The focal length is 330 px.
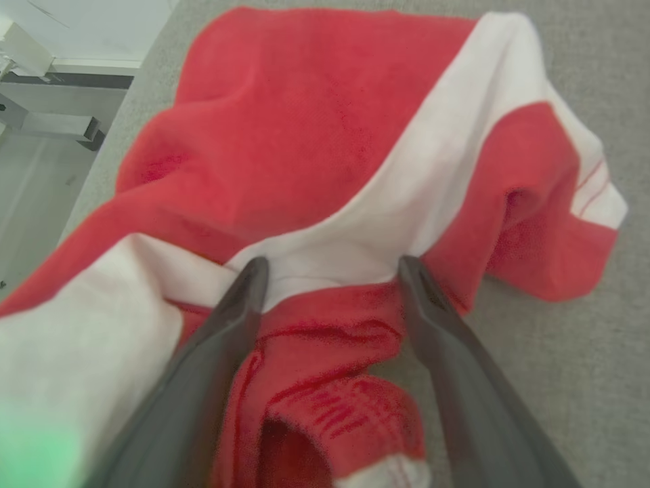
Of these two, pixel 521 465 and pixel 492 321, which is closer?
pixel 521 465

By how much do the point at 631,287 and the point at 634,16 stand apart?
0.110 metres

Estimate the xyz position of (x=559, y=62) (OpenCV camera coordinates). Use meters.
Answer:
(0.086, -0.067, 0.117)

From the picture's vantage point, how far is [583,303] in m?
0.089

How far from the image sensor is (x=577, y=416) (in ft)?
0.266

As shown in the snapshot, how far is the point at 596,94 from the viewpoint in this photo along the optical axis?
0.360 feet

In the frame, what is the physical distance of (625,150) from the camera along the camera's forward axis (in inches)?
3.98

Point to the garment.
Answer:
(302, 136)

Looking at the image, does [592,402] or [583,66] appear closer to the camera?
[592,402]

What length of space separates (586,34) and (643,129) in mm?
45

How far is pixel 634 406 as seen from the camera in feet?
0.259

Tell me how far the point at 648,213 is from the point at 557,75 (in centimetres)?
5.8

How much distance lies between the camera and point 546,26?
124 mm

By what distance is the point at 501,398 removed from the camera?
59mm

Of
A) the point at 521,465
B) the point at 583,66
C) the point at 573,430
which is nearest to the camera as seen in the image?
the point at 521,465

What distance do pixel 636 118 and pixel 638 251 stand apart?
4.8 cm

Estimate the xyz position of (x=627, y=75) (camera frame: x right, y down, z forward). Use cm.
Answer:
(10.8, -6.0, 11.0)

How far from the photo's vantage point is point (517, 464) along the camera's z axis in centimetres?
5.0
